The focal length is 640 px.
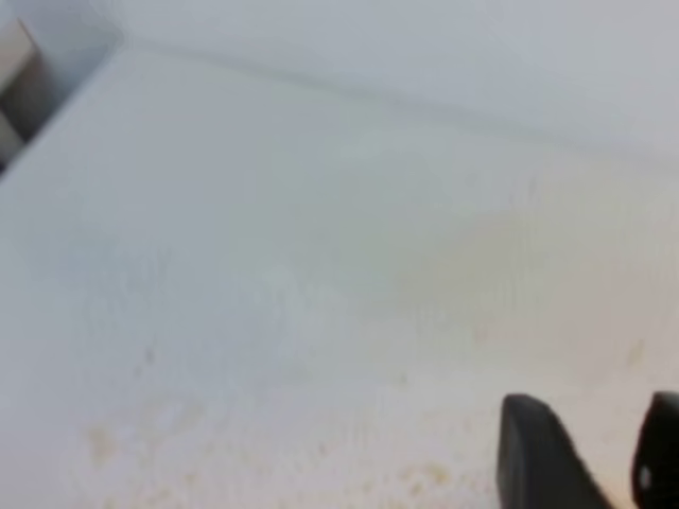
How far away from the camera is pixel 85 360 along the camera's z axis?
37.1 centimetres

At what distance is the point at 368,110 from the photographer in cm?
45.7

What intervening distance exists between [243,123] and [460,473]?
284mm

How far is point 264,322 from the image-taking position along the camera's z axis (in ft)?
1.218

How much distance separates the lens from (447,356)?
0.344 metres

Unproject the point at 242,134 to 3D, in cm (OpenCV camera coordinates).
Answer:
(-6.1, -9.9, 45.9)

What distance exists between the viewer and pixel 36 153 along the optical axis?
47.0 centimetres

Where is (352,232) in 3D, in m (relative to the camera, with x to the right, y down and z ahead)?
(0.015, -0.025, 0.399)

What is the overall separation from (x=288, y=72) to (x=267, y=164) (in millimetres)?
88

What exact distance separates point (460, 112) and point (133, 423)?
28.5 cm

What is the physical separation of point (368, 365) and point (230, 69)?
0.274 m

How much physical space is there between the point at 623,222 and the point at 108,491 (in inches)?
12.43

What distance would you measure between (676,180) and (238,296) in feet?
0.882

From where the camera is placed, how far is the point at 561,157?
0.405 meters

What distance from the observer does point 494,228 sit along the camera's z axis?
1.255ft

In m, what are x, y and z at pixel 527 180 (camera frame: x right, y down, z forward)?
(0.123, -0.057, 0.399)

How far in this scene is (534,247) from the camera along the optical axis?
371mm

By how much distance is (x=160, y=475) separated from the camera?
12.94 inches

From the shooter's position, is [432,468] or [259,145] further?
[259,145]

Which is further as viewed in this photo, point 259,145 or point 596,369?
point 259,145
